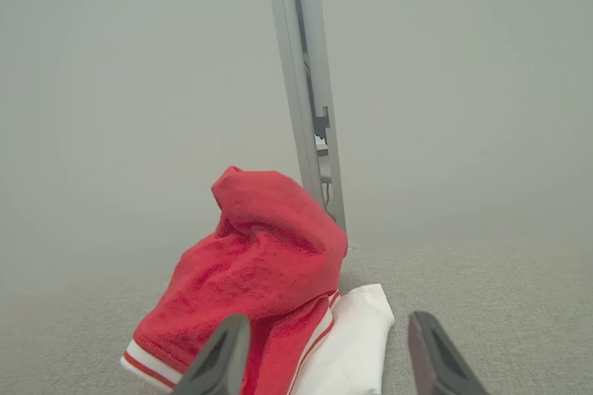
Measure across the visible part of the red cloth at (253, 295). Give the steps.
Physical span ≈ 9.7 cm
Edge pixels: (181, 257), (316, 329)
Span in pixels = √((316 - 181)² + (329 - 257)²) = 153 px
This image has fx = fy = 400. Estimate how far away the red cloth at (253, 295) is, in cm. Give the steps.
Depth = focal length × physical span / span in pixels = 400 × 9.7 / 153 = 25.4 cm
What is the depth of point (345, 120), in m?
0.675
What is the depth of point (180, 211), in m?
0.785
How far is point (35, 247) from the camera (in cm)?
86.6
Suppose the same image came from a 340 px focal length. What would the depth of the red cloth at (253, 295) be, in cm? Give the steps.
Depth = focal length × physical span / span in pixels = 340 × 9.7 / 153 = 21.6 cm
